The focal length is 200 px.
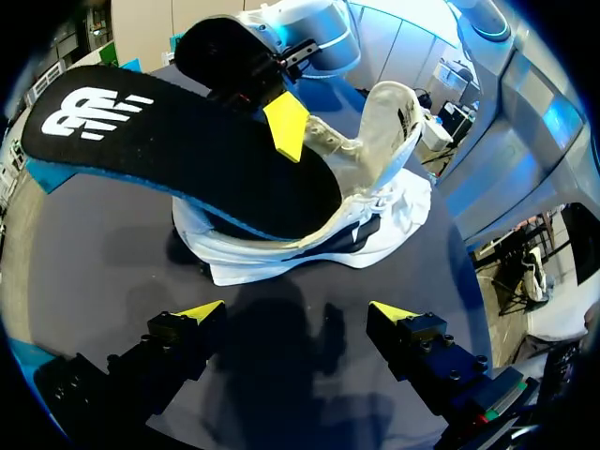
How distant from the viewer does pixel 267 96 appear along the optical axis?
105 millimetres

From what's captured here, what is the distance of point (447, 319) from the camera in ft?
0.645

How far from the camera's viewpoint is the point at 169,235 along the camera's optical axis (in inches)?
8.04

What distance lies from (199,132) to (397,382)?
0.934ft

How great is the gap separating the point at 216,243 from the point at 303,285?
10.6 cm

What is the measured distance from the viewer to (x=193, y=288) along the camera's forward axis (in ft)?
0.603

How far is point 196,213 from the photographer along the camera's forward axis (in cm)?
11.2

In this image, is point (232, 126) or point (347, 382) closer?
point (232, 126)

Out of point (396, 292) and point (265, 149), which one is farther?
point (396, 292)

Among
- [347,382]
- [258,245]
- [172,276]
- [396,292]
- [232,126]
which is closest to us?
[232,126]

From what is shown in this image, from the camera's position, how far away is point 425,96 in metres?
1.644

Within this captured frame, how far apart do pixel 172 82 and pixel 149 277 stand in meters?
0.604

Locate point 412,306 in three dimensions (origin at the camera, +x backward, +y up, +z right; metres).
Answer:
(-0.203, -0.095, 0.142)

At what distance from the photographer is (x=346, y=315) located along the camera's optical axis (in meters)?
0.192

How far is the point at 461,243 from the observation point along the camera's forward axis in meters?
0.256

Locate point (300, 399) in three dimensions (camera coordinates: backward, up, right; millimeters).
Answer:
(-145, -172, 2)

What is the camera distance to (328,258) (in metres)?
0.207

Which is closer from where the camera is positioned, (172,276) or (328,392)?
(328,392)

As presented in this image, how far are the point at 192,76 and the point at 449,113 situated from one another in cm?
255.8

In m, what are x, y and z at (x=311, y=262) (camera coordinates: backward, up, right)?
(-0.214, -0.035, 0.014)

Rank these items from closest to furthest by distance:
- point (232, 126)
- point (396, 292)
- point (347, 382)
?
point (232, 126)
point (347, 382)
point (396, 292)

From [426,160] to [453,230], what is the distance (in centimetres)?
180.9
